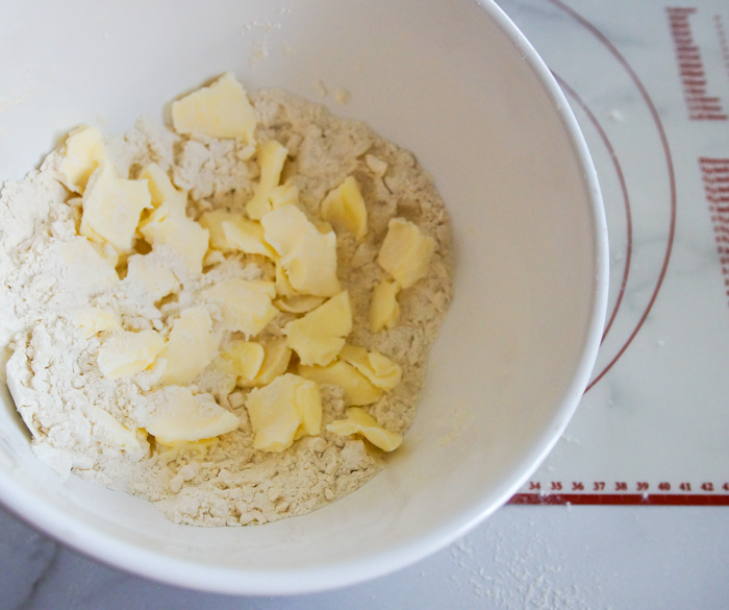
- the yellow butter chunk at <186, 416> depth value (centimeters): 45.4
